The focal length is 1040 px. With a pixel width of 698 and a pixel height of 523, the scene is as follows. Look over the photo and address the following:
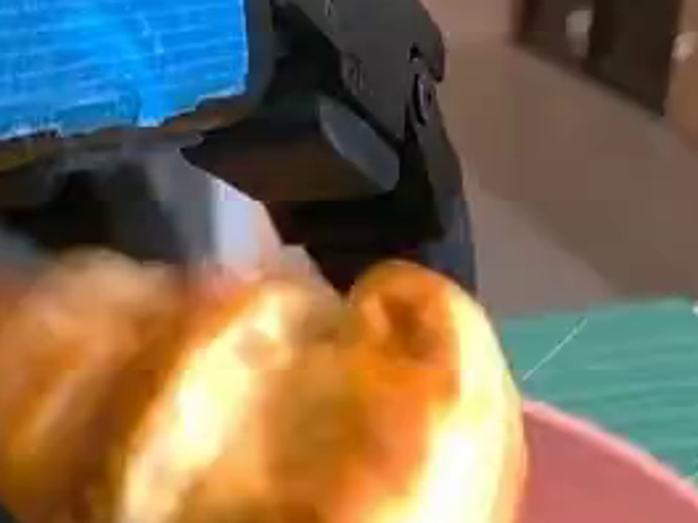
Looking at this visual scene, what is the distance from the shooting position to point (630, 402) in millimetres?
420

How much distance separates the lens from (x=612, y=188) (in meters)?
2.295

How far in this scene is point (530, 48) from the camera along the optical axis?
3.203m

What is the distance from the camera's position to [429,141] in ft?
0.478

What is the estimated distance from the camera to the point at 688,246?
203.8cm

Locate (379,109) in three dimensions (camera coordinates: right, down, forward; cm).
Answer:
(0.4, -1.9, 13.5)

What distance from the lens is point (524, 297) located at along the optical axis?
188.9 cm

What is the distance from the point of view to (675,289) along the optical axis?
1889 mm

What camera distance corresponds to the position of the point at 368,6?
0.454ft

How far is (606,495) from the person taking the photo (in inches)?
9.24

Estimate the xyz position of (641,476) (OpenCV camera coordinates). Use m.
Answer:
(0.063, 0.047, 0.230)
